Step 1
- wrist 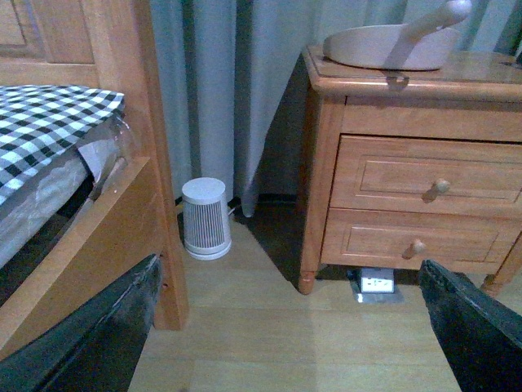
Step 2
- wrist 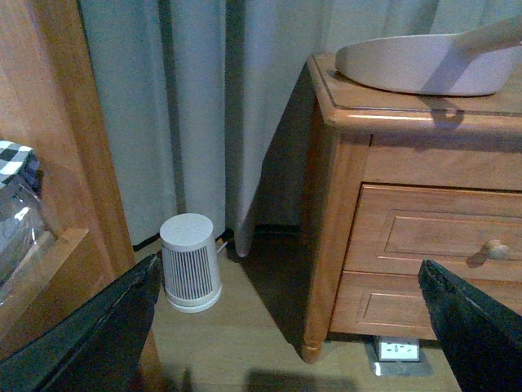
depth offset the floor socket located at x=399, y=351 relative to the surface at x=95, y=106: 29 cm
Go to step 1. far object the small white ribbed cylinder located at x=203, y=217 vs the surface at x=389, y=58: the small white ribbed cylinder located at x=203, y=217
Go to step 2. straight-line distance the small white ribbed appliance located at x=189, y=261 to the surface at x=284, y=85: 43 cm
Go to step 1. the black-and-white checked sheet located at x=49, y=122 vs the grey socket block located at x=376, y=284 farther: the grey socket block
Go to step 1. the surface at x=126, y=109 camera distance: 43 cm
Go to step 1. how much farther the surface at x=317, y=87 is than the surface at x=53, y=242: 19 cm
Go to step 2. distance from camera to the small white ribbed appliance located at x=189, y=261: 68 cm
